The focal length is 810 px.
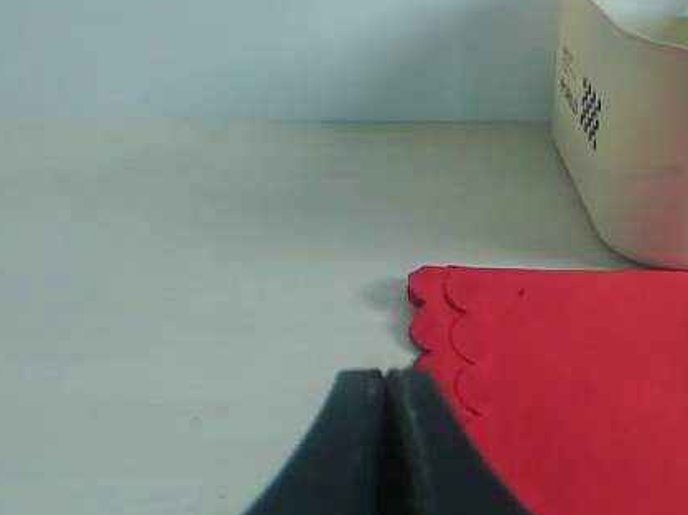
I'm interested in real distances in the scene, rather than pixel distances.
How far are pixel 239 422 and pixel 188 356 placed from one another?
57 mm

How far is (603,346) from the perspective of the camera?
0.410 meters

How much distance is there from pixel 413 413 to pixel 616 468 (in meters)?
0.275

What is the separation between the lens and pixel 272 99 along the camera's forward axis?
2.129 ft

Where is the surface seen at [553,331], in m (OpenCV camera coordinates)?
(0.110, 0.039, 0.422)

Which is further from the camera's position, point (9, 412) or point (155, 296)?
point (155, 296)

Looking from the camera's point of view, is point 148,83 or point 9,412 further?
point 148,83

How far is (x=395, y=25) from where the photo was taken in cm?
60.6

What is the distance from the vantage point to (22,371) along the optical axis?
42.0 cm

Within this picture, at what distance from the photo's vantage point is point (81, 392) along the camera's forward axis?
1.331 feet

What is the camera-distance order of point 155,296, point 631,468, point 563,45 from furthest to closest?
point 563,45 → point 155,296 → point 631,468

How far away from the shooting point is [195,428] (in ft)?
1.250

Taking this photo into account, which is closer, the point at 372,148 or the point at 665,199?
the point at 665,199

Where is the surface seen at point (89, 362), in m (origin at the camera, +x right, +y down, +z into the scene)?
(-0.128, 0.053, 0.423)

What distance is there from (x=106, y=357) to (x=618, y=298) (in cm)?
27.4

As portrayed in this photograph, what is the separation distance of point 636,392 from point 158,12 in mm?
436

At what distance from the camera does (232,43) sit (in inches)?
24.46

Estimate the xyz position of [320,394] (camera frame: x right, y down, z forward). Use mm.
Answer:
(-11, 65, 395)

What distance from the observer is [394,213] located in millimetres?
536

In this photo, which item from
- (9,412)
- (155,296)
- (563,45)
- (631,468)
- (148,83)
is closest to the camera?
(631,468)

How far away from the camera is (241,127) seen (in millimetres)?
658

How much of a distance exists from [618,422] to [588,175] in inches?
7.38

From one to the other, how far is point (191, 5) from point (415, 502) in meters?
0.577
